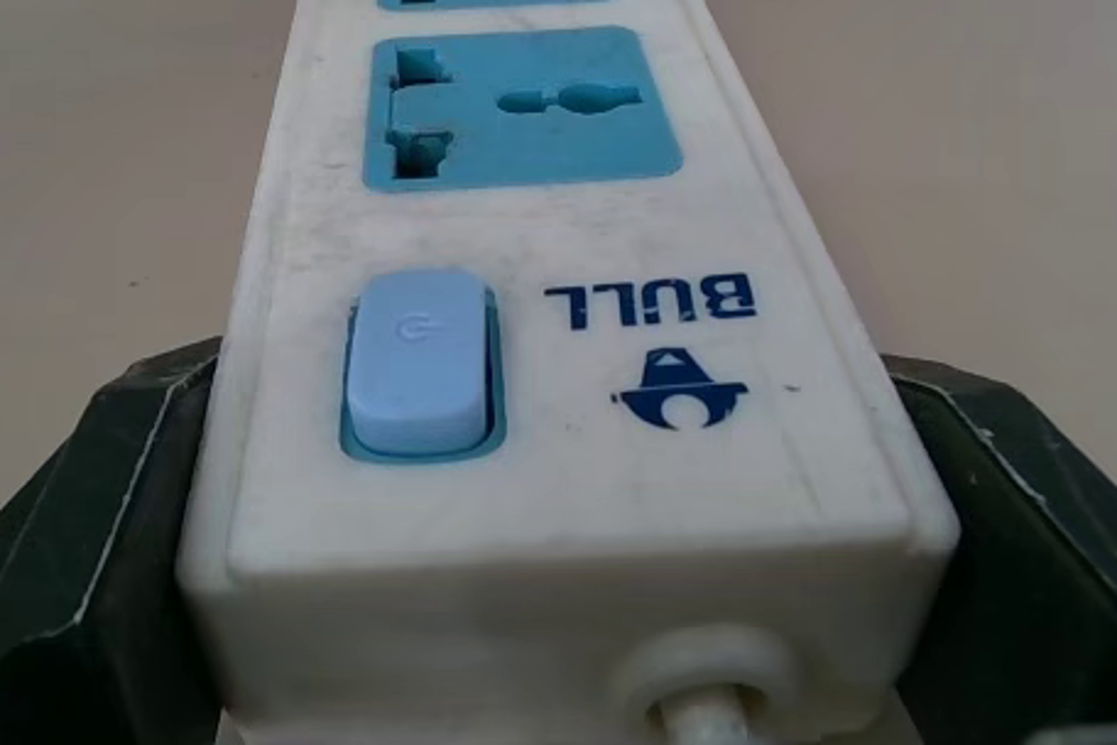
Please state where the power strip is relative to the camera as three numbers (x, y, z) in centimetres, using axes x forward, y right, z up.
(7.2, 0.8, -1.4)
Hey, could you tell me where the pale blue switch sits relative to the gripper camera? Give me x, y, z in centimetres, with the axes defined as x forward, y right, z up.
(7.3, -0.3, -0.9)
